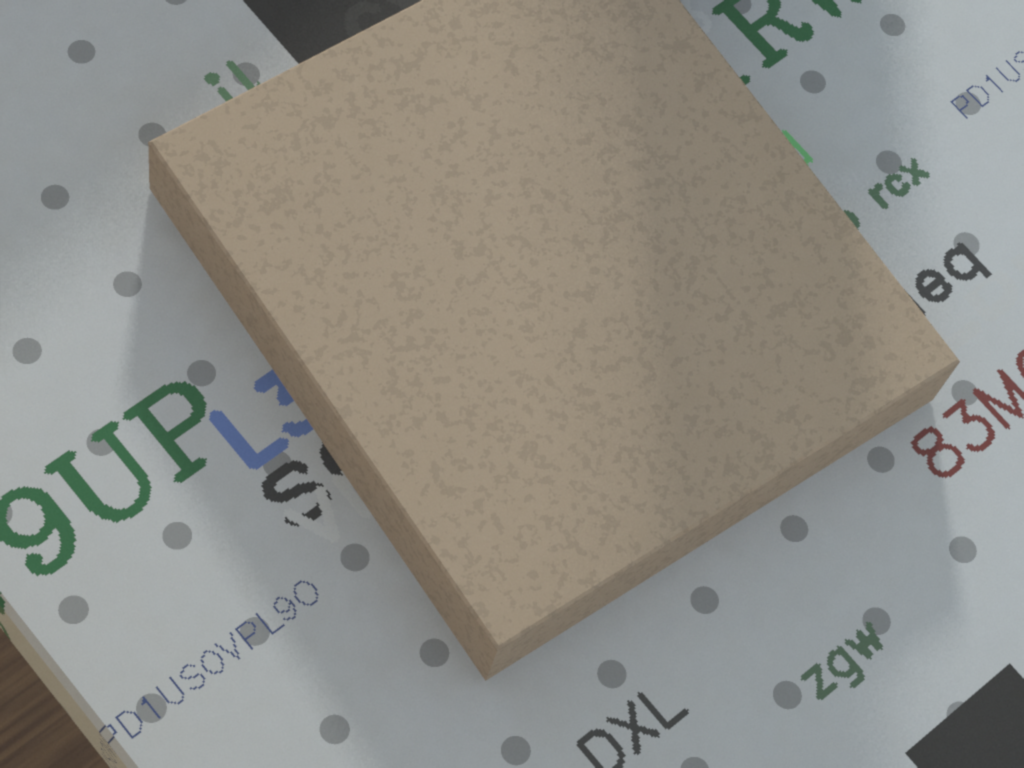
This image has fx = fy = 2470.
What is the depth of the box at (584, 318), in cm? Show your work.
Physical span ≈ 17.1 cm
Edge pixels: (381, 21), (727, 528)
Apparent span = √((727 − 381)² + (528 − 21)²) = 614 px
Distance = focal length × physical span / apparent span = 2470 × 17.1 / 614 = 68.8 cm
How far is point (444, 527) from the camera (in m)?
0.635
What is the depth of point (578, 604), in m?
0.637
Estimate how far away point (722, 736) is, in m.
0.652
